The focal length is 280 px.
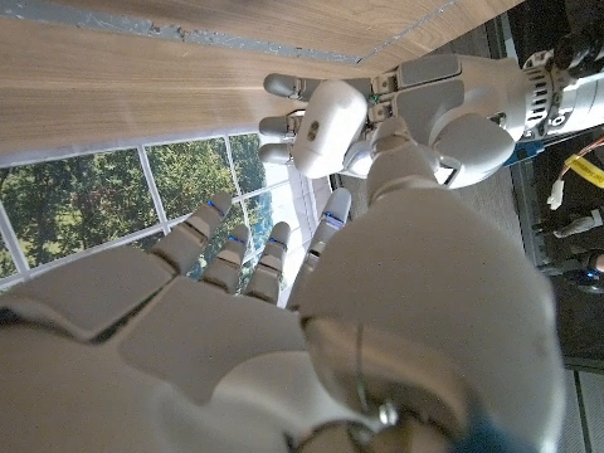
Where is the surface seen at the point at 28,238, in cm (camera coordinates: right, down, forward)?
(-35.9, 1.4, 33.5)

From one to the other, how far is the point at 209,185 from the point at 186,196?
0.061 m

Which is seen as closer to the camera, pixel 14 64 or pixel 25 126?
pixel 14 64

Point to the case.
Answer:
[325,126]

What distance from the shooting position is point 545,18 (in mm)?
1371

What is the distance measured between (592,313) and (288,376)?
95.10 inches

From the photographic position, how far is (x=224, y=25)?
260 millimetres

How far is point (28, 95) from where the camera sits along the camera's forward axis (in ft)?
0.787

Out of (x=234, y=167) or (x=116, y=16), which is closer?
(x=116, y=16)

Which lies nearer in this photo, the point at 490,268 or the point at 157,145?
the point at 490,268

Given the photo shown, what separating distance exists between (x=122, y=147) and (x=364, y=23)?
0.392m

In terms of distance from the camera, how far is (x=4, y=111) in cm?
24.7

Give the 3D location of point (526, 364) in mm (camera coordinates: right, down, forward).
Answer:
(37, 21, 50)

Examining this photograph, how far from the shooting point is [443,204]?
0.226 feet

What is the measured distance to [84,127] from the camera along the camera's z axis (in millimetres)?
345

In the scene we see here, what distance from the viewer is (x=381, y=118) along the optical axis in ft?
0.809

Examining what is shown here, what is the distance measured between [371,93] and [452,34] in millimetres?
446

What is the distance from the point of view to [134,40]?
0.753ft
